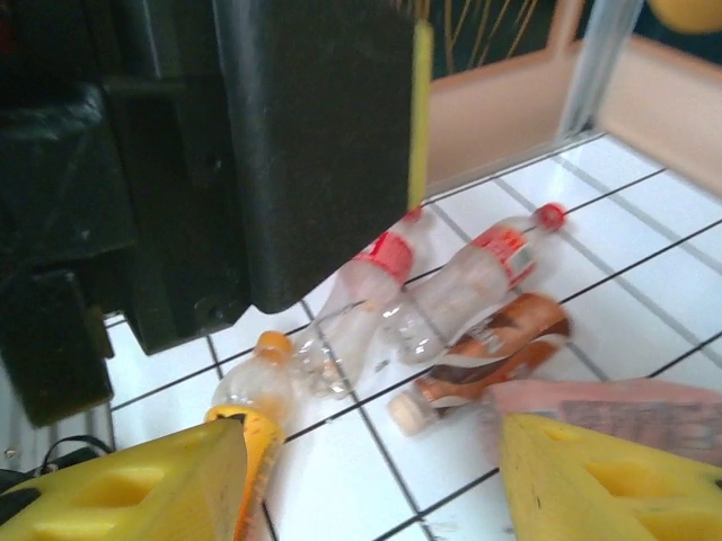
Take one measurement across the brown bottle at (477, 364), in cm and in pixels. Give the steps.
True span ≈ 16.2 cm
Edge pixels: (394, 418), (562, 310)
Span in the image = √((562 − 394)² + (418 − 310)²) = 200 px
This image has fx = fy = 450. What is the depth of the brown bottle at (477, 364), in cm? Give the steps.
Distance from the camera = focal length × true span ÷ span in the image = 450 × 16.2 ÷ 200 = 36.5 cm
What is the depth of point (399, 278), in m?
0.428
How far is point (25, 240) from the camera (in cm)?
5.0
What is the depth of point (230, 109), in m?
0.066
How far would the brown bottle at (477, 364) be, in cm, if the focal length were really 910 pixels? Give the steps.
Distance from the camera = focal length × true span ÷ span in the image = 910 × 16.2 ÷ 200 = 73.7 cm
